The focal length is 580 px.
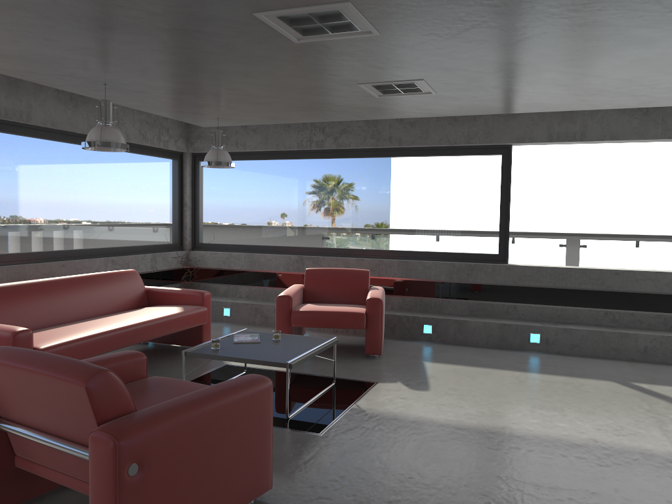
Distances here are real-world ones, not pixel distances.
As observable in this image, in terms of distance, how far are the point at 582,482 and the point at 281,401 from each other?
2.36 meters

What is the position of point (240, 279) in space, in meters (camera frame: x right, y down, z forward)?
(-1.41, 0.40, 8.59)

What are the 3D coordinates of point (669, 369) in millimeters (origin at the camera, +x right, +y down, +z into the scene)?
(3473, 1222, 6069)

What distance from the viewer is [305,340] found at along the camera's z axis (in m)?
5.21

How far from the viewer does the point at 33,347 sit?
173 inches

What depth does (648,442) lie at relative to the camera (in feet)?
13.3

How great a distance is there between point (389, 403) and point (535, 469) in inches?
56.9

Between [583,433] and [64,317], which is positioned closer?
[583,433]

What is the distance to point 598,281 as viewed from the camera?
271 inches

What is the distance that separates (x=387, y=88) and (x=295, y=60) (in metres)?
1.16

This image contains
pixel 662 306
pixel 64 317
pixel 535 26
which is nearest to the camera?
pixel 535 26

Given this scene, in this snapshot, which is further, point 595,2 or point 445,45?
point 445,45

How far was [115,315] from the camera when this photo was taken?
5790 millimetres

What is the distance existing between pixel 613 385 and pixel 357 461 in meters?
3.03

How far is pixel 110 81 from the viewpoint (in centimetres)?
491

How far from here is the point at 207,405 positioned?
271cm

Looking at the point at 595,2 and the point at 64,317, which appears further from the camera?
the point at 64,317

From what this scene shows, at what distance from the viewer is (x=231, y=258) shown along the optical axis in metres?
8.62

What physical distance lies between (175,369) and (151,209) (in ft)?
10.7

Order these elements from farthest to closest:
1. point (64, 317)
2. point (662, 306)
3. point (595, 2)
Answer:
point (662, 306) > point (64, 317) > point (595, 2)

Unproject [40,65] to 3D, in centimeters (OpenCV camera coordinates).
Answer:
(-224, -142, 442)

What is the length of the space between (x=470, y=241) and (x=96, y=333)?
15.3 ft

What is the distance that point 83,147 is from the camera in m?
4.93
